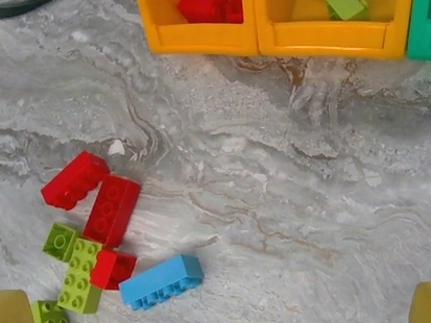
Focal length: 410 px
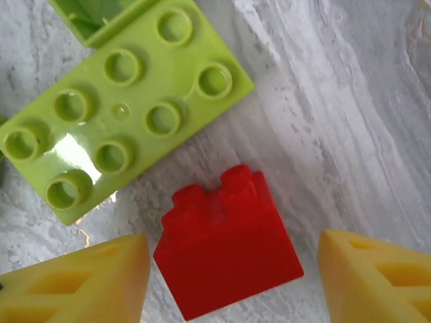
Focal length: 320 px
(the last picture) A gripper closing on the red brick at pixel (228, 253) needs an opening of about 3.1 cm.
